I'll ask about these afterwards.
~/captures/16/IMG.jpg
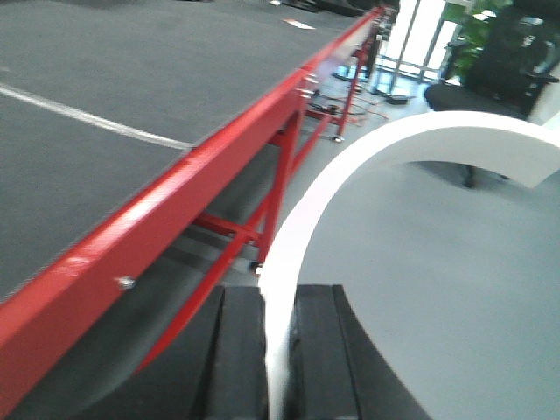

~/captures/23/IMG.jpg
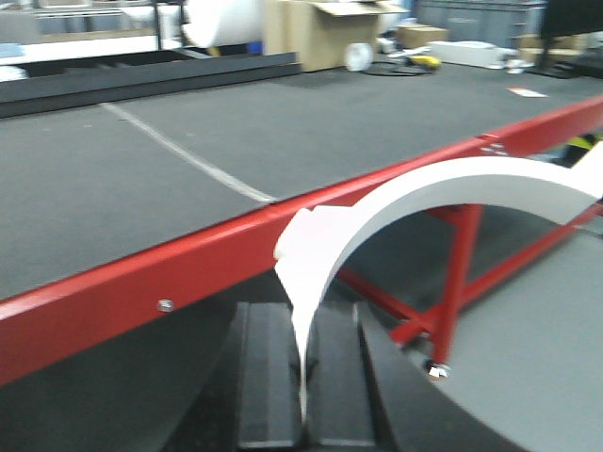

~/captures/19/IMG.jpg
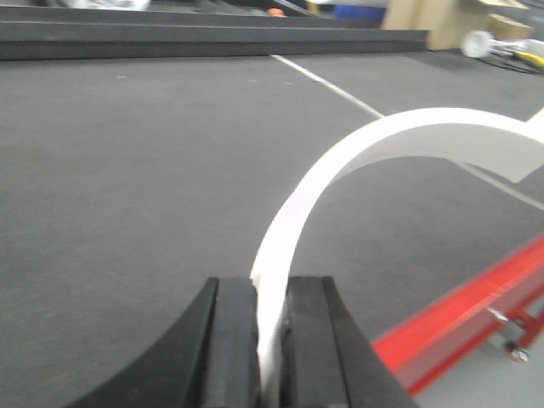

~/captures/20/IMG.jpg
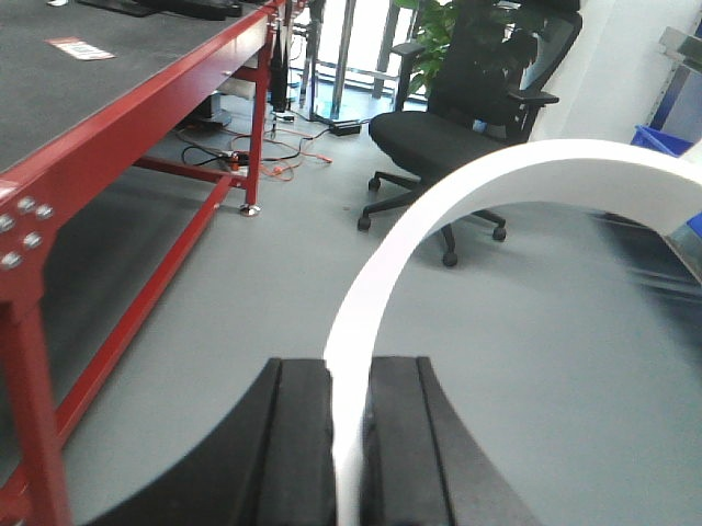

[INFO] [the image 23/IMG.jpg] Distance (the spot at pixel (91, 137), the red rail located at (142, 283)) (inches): 19
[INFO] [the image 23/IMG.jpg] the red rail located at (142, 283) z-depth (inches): 25
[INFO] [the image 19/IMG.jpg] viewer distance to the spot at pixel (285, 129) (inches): 29
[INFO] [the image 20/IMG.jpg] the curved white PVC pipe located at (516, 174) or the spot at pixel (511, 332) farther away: spot at pixel (511, 332)
